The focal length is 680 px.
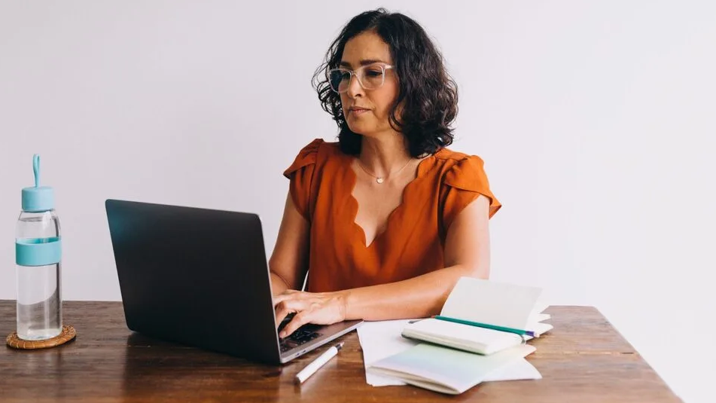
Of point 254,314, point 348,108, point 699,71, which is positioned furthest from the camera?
point 699,71

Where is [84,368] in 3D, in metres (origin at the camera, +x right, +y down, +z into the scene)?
(-0.46, 0.28, 1.16)

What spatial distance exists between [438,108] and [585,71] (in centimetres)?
77

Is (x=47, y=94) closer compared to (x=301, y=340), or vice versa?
(x=301, y=340)

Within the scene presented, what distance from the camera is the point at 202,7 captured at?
250cm

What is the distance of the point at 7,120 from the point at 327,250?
4.73 ft

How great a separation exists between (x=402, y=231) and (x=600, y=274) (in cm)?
109

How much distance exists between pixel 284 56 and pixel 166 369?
5.17ft

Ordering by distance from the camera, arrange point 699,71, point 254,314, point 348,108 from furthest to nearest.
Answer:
point 699,71 → point 348,108 → point 254,314

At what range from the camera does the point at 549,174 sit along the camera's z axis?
2.54m

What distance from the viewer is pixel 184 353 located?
1.24m

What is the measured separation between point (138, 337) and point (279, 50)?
1.44m

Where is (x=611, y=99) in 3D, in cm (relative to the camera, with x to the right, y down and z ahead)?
(93, -38, 250)

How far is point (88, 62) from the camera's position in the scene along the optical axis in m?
2.53

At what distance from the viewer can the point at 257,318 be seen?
3.74ft

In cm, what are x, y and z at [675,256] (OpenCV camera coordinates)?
(120, 21, 258)

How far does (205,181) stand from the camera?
2.55 m

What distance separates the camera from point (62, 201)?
102 inches

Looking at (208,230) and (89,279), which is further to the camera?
(89,279)

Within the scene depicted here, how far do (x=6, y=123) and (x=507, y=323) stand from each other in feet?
6.92

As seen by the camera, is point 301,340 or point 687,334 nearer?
point 301,340

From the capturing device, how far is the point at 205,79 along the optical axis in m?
2.52

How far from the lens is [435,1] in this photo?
8.15 ft
